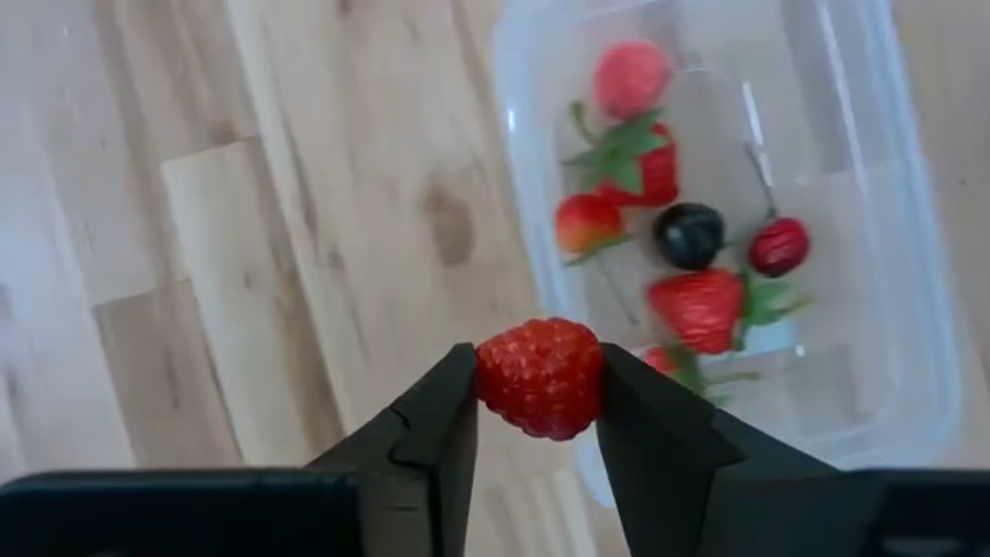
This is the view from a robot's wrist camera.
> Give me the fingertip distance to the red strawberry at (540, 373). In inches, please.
Estimated at 0.8 inches.
